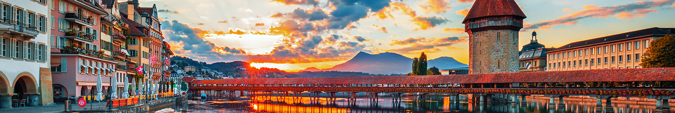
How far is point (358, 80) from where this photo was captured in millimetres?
62250

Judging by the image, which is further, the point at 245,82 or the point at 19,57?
the point at 245,82

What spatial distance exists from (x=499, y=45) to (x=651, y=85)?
15.9 m

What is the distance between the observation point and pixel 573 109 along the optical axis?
4562 cm

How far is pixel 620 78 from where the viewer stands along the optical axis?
4072 centimetres

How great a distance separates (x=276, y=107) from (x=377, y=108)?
1051cm

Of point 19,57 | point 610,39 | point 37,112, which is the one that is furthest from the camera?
point 610,39

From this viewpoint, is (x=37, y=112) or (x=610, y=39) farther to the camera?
(x=610, y=39)

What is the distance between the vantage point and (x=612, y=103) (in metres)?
51.6

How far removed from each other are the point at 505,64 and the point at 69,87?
45854mm

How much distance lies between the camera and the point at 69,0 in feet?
114

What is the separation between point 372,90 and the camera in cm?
5850

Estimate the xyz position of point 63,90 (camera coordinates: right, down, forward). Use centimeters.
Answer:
(-1917, 240, 3484)

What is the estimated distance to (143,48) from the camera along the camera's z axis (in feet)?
198

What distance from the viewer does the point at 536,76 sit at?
4709 cm

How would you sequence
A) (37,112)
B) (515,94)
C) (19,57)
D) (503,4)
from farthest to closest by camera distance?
(503,4) > (515,94) > (19,57) > (37,112)

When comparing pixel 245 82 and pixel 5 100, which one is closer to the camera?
pixel 5 100

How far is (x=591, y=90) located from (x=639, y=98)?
14.5 meters

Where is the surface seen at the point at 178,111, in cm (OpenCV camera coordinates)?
(-1327, 461, 4153)

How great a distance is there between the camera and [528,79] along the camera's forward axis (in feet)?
155

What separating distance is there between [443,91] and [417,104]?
422cm

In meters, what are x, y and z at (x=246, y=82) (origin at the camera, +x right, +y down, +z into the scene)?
(-14.19, 4.06, 78.12)

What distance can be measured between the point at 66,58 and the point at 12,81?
6.85 metres
